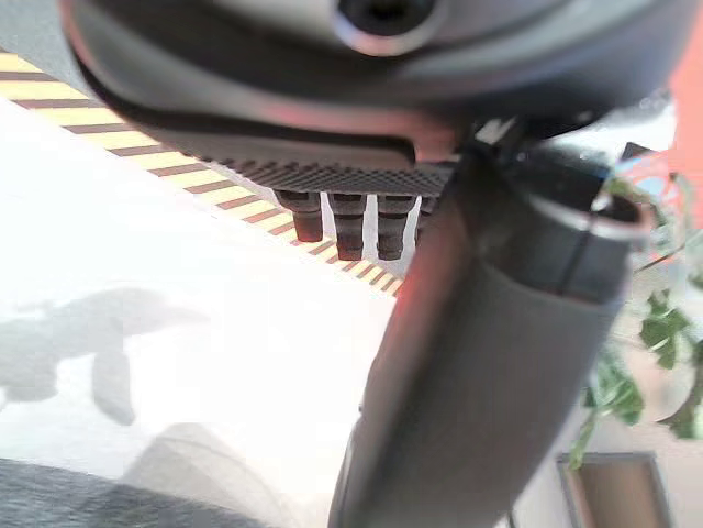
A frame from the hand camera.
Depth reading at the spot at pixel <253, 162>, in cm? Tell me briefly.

Roughly 7.2 centimetres.

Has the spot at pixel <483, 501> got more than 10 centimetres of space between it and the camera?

no

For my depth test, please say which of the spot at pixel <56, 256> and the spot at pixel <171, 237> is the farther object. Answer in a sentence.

The spot at pixel <171, 237> sits farther back.

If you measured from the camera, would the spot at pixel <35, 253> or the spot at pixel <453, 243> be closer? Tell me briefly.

Closer: the spot at pixel <453, 243>

